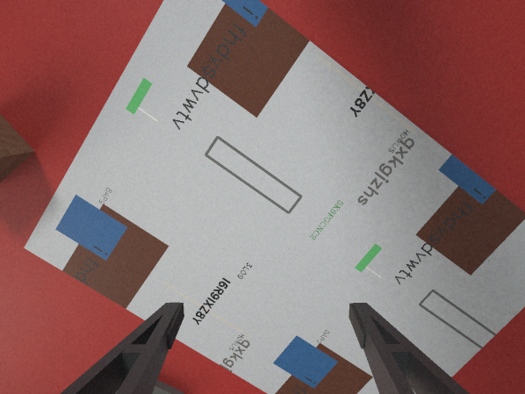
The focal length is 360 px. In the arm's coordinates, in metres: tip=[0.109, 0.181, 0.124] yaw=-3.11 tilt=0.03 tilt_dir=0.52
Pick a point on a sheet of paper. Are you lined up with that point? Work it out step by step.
Sheet of paper: at (284, 212)
Spot straight below the gripper: (272, 213)
Error right in the image: about 0.007 m
Error up in the image: about 0.001 m
Image right, in the arm's axes = (cos(yaw), sin(yaw)) = (cos(-3.11), sin(-3.11)) = (-1.000, -0.032)
Image up, in the arm's axes = (-sin(yaw), cos(yaw)) = (0.032, -1.000)
Move = error right * image right + error up * image up = 0.007 * (-1.000, -0.032) + 0.001 * (0.032, -1.000) = (-0.007, -0.001) m
New position = tip + move = (0.109, 0.181) + (-0.007, -0.001) = (0.102, 0.180) m
Length of the move = sqrt((-0.007)^2 + (-0.001)^2) = 0.007 m
Lined up (within 0.02 m)? 0.007 < 0.02, so yes
